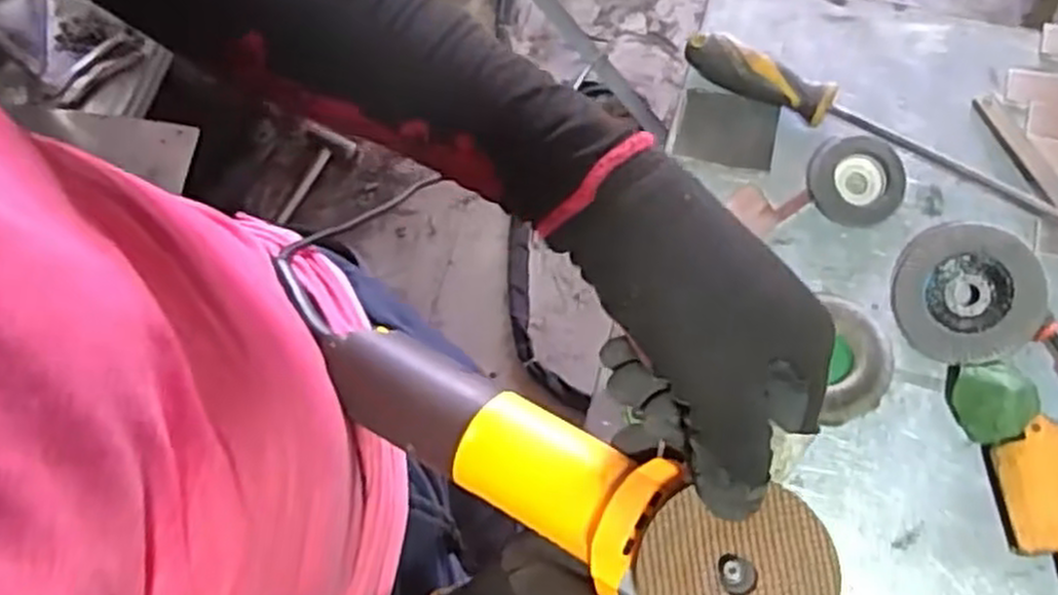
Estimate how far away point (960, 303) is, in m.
0.55
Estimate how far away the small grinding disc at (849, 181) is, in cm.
57.7
